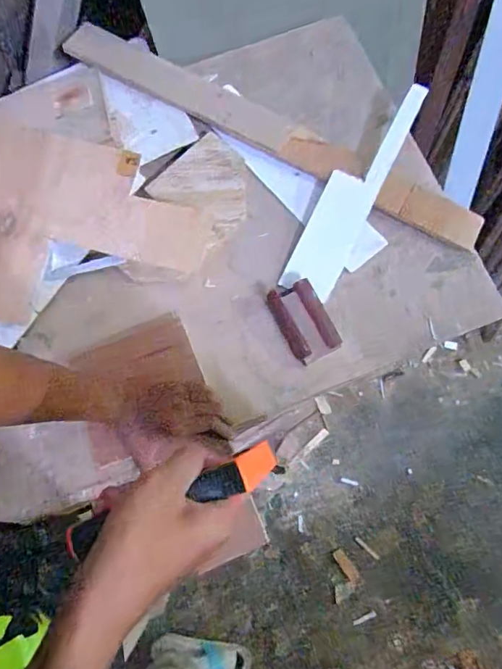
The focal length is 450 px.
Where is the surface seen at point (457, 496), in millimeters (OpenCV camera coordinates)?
(592, 463, 1270)

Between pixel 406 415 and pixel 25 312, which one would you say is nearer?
pixel 25 312

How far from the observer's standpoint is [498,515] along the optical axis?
1224 mm

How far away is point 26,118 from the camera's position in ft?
2.179

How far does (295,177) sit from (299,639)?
4.020 ft

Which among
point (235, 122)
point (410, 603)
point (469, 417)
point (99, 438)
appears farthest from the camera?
point (469, 417)

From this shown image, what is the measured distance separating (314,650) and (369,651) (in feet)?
0.487

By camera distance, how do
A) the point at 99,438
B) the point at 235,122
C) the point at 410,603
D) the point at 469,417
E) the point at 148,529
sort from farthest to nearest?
the point at 469,417, the point at 410,603, the point at 235,122, the point at 99,438, the point at 148,529

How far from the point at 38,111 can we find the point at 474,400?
1.303 meters

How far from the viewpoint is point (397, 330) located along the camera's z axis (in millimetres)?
605

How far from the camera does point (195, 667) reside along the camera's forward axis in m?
1.170

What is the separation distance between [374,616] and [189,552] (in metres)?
1.208

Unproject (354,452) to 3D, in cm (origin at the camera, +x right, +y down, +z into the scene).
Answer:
(31.0, 35.3, 133.1)

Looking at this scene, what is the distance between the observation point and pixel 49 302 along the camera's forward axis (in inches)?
24.37

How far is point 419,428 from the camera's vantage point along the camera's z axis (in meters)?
1.351

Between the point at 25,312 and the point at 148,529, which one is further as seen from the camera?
the point at 25,312

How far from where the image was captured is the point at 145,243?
24.29 inches

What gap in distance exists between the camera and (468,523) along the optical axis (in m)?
1.233

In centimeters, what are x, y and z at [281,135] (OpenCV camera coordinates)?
(4.5, -29.2, 66.1)

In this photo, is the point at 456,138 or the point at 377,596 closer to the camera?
the point at 456,138

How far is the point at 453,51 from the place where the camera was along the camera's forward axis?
0.905 metres

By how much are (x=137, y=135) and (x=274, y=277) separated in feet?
0.963

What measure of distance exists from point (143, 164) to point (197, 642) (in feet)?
4.013
